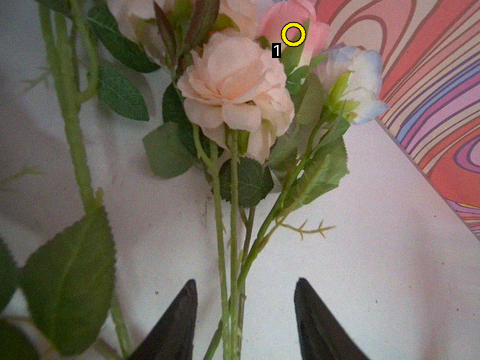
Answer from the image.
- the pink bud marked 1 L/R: right
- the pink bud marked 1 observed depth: 15 centimetres
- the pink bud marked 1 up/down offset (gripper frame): 11 centimetres up
